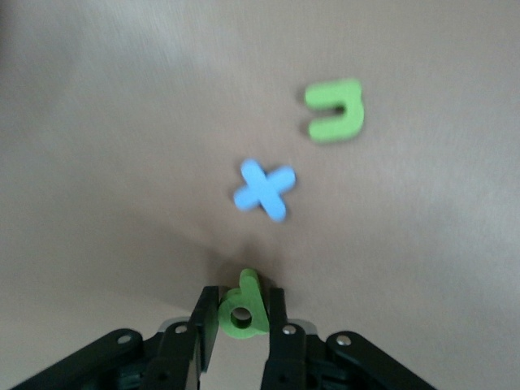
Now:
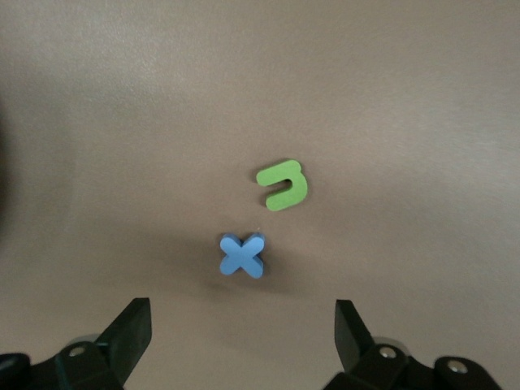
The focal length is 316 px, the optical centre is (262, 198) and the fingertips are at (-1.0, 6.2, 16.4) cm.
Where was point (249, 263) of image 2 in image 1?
[271, 200]
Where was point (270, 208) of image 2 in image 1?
[314, 139]
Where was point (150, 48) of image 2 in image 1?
out of view
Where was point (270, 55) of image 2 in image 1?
out of view
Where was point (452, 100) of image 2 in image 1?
out of view
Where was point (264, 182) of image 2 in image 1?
[313, 100]
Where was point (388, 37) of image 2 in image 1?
out of view
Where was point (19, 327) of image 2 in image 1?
out of view
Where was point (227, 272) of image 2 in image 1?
[242, 205]
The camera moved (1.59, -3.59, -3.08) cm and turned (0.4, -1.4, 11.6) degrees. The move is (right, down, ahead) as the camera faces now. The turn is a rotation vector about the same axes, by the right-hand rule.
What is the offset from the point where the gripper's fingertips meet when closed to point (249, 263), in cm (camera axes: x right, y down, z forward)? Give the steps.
Match in image 1: (271, 200)
Lens distortion: small
Without the rotation = (271, 200) rotated by (-0.4, 1.4, -11.6) degrees = (279, 200)
Disparity in y = 200 − 263 = -63 px
Pixels from centre = 200 − 198 = 2 px
Depth = (focal length × move down − pixels from centre × move ahead) ÷ disparity = (316 × (-3.59) − 2 × (-3.08)) ÷ (-63) = (-1134.44 − (-6.16)) ÷ (-63) = -1128.28 ÷ (-63) = 17.9 cm
Right of the camera = (x − centre x) × depth ÷ focal length = (249 − 262) × 17.9 ÷ 316 = -0.7 cm
Down from the camera = (y − centre y) × depth ÷ focal length = (263 − 198) × 17.9 ÷ 316 = 3.7 cm
Offset = (right, down, depth) − fingertips = (-0.7, 3.7, 17.9) − (-1.0, 6.2, 16.4) = (0.3, -2.5, 1.5) cm
Would the fingertips close on that exact spot? no
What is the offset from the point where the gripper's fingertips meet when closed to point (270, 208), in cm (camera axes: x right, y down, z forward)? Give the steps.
Match in image 1: (314, 139)
Lens distortion: small
Without the rotation = (314, 139) rotated by (-0.4, 1.4, -11.6) degrees = (309, 131)
Disparity in y = 131 − 208 = -77 px
Pixels from centre = 131 − 198 = -67 px
Depth = (focal length × move down − pixels from centre × move ahead) ÷ disparity = (316 × (-3.59) − (-67) × (-3.08)) ÷ (-77) = (-1134.44 − 206.36) ÷ (-77) = -1340.8 ÷ (-77) = 17.4 cm
Right of the camera = (x − centre x) × depth ÷ focal length = (270 − 262) × 17.4 ÷ 316 = 0.4 cm
Down from the camera = (y − centre y) × depth ÷ focal length = (208 − 198) × 17.4 ÷ 316 = 0.6 cm
Offset = (right, down, depth) − fingertips = (0.4, 0.6, 17.4) − (-1.0, 6.2, 16.4) = (1.4, -5.6, 1.0) cm
Would the fingertips close on that exact spot? no
